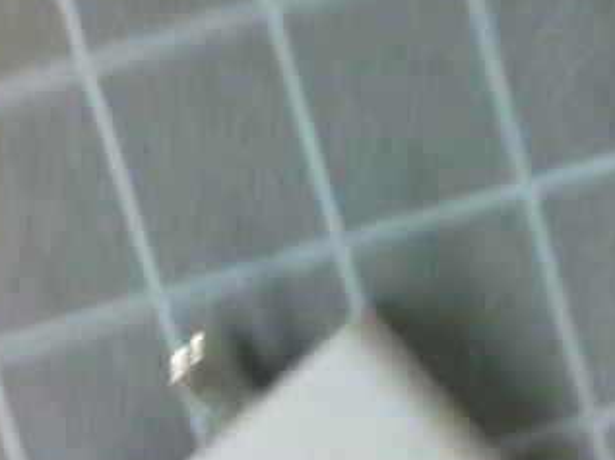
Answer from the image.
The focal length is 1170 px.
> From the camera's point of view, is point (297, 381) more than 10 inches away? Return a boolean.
false
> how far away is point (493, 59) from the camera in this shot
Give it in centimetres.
about 25.4 centimetres
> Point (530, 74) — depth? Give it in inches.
about 10.0 inches
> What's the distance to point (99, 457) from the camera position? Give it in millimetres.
about 268 millimetres
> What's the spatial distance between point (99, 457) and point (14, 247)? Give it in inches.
about 2.0 inches
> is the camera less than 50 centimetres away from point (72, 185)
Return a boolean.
true
